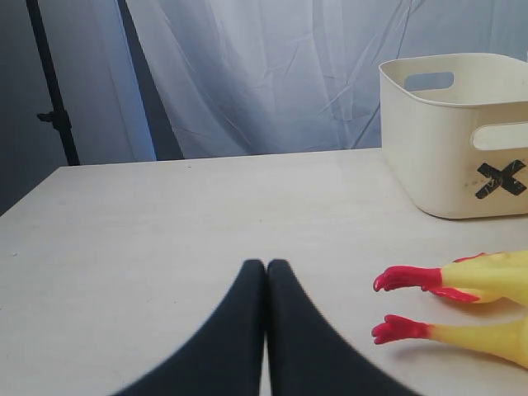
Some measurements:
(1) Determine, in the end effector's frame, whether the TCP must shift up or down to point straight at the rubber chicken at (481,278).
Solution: down
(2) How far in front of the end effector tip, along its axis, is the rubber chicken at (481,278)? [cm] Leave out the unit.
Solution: 20.5
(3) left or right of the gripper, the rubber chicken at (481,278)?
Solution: right
